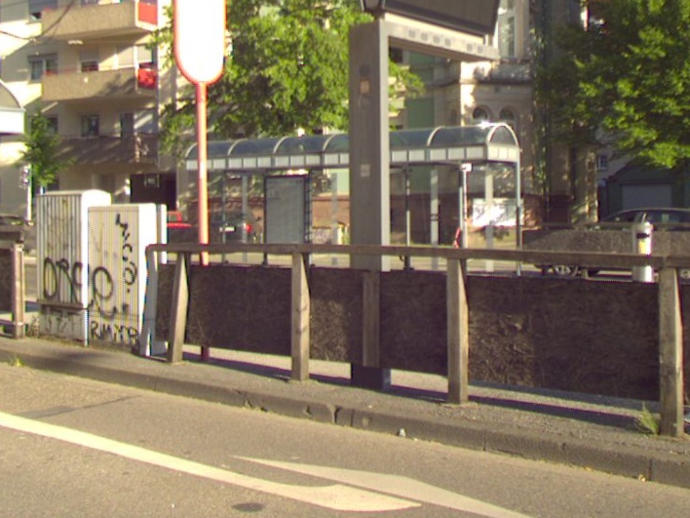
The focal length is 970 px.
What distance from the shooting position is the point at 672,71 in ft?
102

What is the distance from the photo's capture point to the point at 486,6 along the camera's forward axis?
808cm

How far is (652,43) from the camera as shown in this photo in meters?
29.1

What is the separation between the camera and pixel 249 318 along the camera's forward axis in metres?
7.84

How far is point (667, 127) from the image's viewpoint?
31264 millimetres

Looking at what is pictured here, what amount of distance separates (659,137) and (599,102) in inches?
88.3

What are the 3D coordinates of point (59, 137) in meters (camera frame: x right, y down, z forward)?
(-12.90, -5.34, 43.15)

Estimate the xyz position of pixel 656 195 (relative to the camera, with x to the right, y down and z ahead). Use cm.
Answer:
(1596, -321, 5058)

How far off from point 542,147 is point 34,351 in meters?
33.7

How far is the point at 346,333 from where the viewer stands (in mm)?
7208

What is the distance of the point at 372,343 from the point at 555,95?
26.9 metres

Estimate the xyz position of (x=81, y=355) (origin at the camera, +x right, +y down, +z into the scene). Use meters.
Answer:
(-2.43, 0.86, 8.91)

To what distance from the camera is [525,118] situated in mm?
35011

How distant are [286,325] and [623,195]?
152ft

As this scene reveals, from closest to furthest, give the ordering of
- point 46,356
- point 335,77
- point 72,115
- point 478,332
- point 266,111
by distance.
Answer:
point 478,332 → point 46,356 → point 335,77 → point 266,111 → point 72,115

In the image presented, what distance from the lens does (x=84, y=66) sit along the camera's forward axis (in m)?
42.7

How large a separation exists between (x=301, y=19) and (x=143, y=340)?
24747 mm

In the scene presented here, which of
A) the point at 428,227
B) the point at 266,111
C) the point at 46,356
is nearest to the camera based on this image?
the point at 46,356

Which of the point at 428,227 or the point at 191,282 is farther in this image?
the point at 428,227

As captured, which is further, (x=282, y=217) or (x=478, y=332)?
(x=282, y=217)

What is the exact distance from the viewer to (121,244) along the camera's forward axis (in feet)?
28.9

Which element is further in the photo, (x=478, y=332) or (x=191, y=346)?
(x=191, y=346)

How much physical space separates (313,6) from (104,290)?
995 inches
